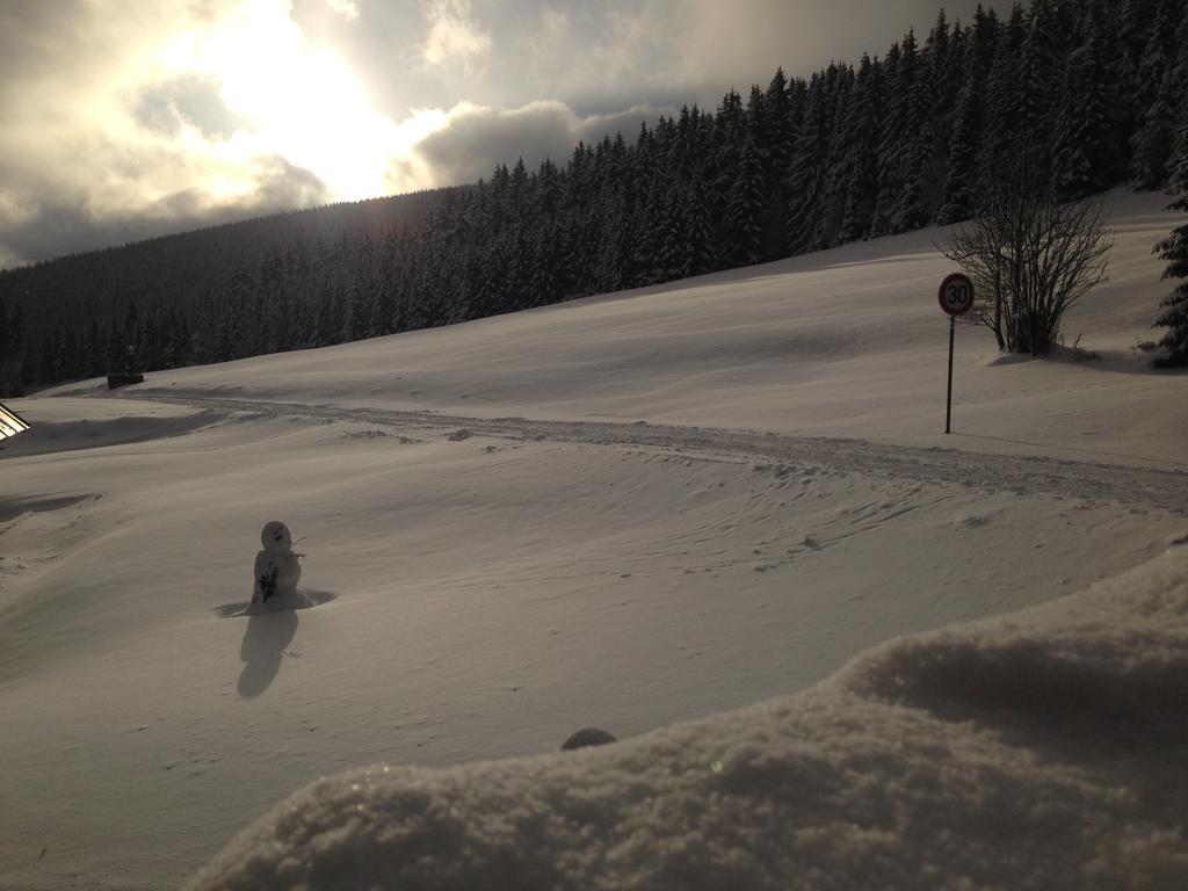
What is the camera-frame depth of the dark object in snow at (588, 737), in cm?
167.7
